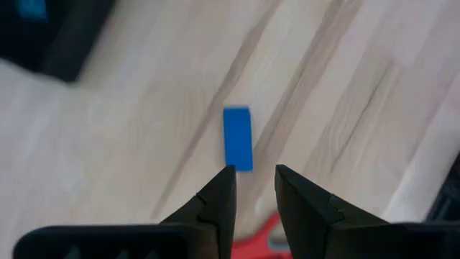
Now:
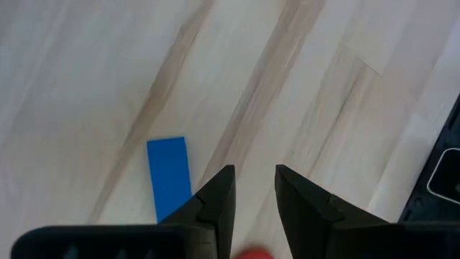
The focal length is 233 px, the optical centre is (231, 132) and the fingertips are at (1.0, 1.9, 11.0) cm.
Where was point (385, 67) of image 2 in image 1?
[413, 62]
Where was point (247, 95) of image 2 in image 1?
[294, 82]
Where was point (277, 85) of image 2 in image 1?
[316, 76]
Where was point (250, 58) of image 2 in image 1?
[297, 54]
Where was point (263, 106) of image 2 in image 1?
[305, 91]
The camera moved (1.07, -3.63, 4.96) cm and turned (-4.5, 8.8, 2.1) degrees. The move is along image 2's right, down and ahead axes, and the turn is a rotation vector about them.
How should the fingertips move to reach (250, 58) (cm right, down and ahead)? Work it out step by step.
Match in image 1: (297, 54)
Lens distortion: small
Without the rotation = (297, 54) rotated by (4.5, -8.8, -2.1) degrees = (258, 34)
Parallax in y = 34 - 58 = -24 px
Pixels from centre = 34 - 132 = -98 px
Depth = (focal length * move down - pixels from centre * move ahead) / parallax = (233 * (-3.63) - (-98) * 4.96) / (-24) = (-845.79 - (-486.08)) / (-24) = -359.71 / (-24) = 15.0 cm
Right of the camera = (x - centre x) * depth / focal length = (250 - 231) * 15.0 / 233 = 1.2 cm
Down from the camera = (y - centre y) * depth / focal length = (58 - 132) * 15.0 / 233 = -4.8 cm
Offset = (right, down, depth) - fingertips = (1.2, -4.8, 15.0) - (1.0, 1.9, 11.0) = (0.2, -6.7, 4.0) cm
Would closing now pinch that exact spot? no
